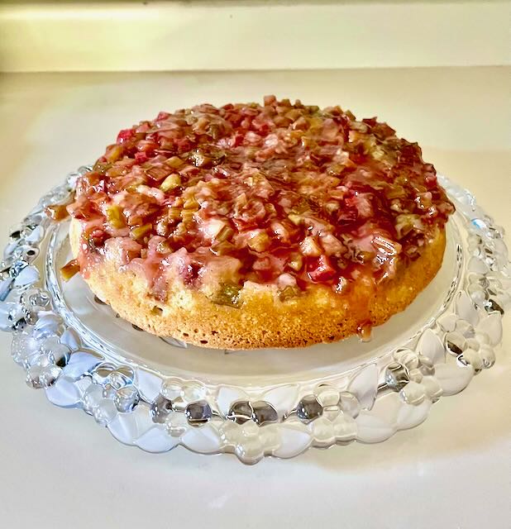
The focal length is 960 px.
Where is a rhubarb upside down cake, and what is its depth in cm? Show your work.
Pixel: (259, 225)
Opposite edges: (70, 228), (444, 221)
Size in the image = sqrt((444 - 70)**2 + (228 - 221)**2) = 374 px
Physical size ~ 22.5 cm
Distance from the camera = focal length * physical size / size in the image = 960 * 22.5 / 374 = 57.8 cm
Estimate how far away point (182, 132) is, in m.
0.662
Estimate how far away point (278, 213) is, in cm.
57.1
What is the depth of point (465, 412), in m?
0.559
